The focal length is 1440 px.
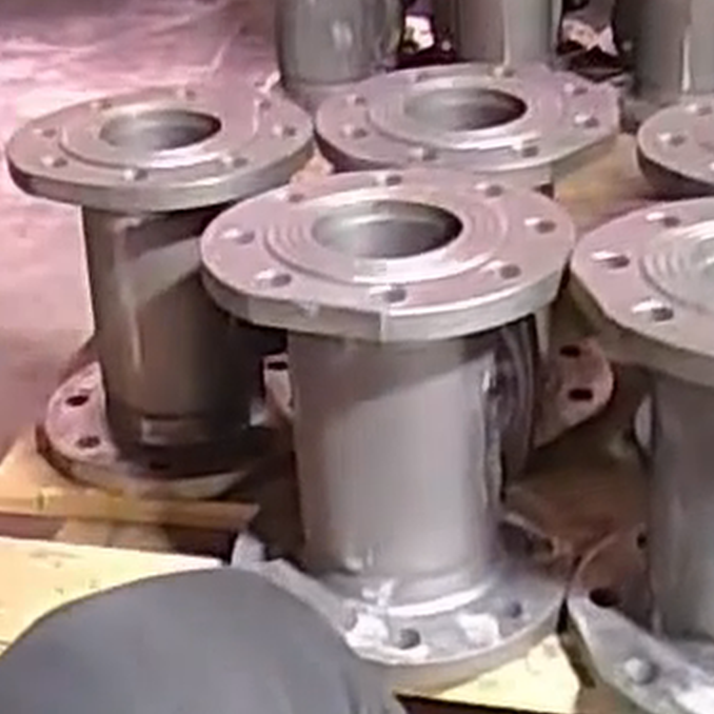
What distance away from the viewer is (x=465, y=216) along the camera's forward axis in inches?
30.11

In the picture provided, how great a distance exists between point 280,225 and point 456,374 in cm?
12.4

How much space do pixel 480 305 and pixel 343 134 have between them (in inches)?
10.39

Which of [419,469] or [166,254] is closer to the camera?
[419,469]

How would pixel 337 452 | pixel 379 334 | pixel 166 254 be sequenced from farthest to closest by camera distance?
pixel 166 254 > pixel 337 452 > pixel 379 334

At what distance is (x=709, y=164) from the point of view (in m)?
0.812

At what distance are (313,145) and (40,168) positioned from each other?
0.554 feet

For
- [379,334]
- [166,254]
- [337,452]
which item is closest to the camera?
[379,334]

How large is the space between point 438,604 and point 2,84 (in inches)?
66.67

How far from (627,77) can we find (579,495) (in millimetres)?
810

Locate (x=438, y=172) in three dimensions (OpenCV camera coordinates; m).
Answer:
(0.048, -0.108, 0.837)

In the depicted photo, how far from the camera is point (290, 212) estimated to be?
2.570 ft

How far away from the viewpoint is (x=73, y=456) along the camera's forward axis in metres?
0.975

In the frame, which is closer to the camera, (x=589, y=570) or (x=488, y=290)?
(x=488, y=290)

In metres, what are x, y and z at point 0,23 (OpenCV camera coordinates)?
(-0.634, -0.592, 2.503)

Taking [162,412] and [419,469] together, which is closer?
[419,469]

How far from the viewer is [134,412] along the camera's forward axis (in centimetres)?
96.0

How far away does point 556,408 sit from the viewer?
1.014 m

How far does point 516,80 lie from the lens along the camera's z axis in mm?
950

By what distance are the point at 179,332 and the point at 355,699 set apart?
1.961 feet

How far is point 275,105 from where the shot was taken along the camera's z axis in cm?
95.9

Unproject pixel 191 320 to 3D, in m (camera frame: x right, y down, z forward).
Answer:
(-0.106, -0.024, 0.920)

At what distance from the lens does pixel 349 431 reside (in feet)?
2.487
